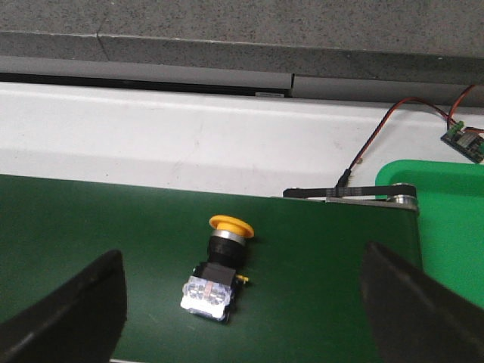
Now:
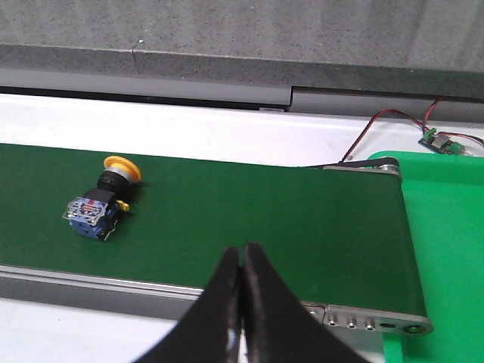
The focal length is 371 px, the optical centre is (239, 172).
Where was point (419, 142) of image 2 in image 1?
[442, 139]
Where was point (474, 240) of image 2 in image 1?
out of view
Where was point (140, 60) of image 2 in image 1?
[108, 46]
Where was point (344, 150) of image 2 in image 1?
[354, 152]
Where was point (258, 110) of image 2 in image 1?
[253, 95]
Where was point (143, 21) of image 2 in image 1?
out of view
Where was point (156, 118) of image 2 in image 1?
[135, 111]
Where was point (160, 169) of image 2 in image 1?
[135, 206]
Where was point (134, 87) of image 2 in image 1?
[108, 72]
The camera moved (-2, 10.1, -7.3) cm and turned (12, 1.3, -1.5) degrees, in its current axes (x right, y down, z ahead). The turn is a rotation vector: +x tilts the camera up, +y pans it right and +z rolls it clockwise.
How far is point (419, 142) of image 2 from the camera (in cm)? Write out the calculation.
Match in image 1: (442, 139)
Lens distortion: small
Corrected for the turn = (442, 139) rotated by (-12, -1.3, 1.5) degrees = (432, 222)
Parallax in y = 222 - 142 = 80 px
Pixels from centre = 222 - 172 = 50 px
Depth = (focal length · move down - pixels from centre · move ahead) / parallax = (371 · 10.1 - 50 · (-7.3)) / 80 = (3747.1 - (-365)) / 80 = 4112.1 / 80 = 51.4 cm
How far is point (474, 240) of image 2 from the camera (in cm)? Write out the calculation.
Match in image 1: out of view, so can't triangulate
Depth ≈ 40.2 cm
